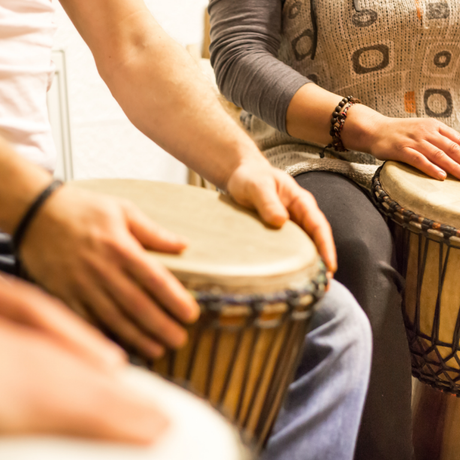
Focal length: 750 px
what is distance of the djembe drum seen at [232, 298] to the camera
Tell me briefly.
788 millimeters.
Which is closer to the camera if you compare the spot at [32, 49] and the black cord bracelet seen at [32, 215]? Answer in a sentence.
It looks like the black cord bracelet seen at [32, 215] is nearer.
what depth is the drum head seen at [219, 237] at
Answer in a sentence.
I'd estimate 842 millimeters.
how far away is the spot at [170, 262] from the camera in this shot
Answer in a sentence.
It's 774 millimeters away.
Give me the depth of the spot at [146, 340]. Tell me briefly.
Looks like 748 millimeters.
Please estimate how far the djembe drum seen at [232, 298] lies from the spot at [146, 340]. Answer in a sentence.
I'd say 102 millimeters.
In this picture, how far from the camera is the spot at [128, 213]? Answer in a sentence.
It's 753 millimeters away.
Calculate the distance from the drum head seen at [219, 237] to the black cord bracelet seen at [32, 215]. Tell me briefly.
Estimated: 213 millimeters.
